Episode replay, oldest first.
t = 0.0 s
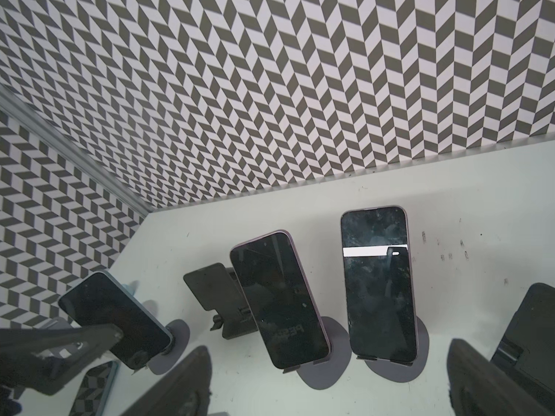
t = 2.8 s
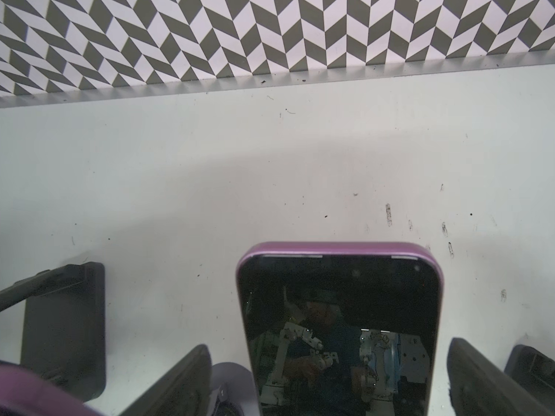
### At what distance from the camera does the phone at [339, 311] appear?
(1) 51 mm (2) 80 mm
2

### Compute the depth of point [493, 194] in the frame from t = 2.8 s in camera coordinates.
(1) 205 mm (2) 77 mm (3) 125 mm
1

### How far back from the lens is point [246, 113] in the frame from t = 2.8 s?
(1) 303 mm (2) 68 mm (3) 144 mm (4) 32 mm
1

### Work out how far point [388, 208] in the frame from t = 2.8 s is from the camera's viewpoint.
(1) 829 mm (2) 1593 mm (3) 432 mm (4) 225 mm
4

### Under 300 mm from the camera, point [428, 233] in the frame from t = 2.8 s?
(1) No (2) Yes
2

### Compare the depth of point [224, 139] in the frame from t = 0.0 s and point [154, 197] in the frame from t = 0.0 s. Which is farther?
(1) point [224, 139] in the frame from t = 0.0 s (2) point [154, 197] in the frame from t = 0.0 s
2

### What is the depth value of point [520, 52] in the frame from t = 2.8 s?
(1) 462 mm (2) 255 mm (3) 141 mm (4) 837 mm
2

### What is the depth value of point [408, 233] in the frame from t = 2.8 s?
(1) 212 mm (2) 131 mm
1

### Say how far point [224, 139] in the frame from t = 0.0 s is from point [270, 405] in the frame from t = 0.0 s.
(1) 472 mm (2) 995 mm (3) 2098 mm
1

